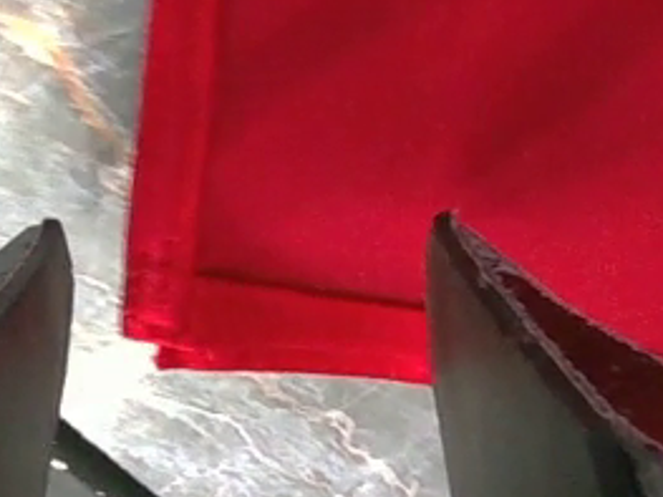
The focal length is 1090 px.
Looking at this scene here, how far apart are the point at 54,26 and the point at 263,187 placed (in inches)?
1.48

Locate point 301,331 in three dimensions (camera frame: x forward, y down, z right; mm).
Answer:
(172, 13, -5)

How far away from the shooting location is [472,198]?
0.159 metres

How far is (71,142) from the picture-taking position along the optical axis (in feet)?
0.504

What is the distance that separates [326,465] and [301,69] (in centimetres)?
8.1

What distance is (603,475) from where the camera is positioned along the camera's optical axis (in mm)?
80

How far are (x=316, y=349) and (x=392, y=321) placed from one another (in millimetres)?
13

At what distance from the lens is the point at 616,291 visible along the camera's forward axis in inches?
6.71

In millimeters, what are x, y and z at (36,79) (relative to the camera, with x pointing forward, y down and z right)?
(147, -23, -41)

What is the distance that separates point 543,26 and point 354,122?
29 millimetres

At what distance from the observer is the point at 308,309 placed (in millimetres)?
170

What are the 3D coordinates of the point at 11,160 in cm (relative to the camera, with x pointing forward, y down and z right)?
(15.6, -1.3, -4.7)

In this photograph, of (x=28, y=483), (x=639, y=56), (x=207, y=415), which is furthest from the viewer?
(x=207, y=415)

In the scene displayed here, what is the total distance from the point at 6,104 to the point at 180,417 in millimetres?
66

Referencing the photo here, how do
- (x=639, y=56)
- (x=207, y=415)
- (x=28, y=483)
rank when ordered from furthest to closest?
(x=207, y=415) → (x=639, y=56) → (x=28, y=483)

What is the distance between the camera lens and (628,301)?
0.562 feet

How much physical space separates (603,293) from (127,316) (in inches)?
2.84

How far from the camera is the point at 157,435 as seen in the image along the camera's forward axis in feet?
0.633

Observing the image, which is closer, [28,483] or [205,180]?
[28,483]

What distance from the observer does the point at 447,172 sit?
0.515 ft

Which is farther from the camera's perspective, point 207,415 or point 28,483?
point 207,415

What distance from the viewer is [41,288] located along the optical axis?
0.127 m
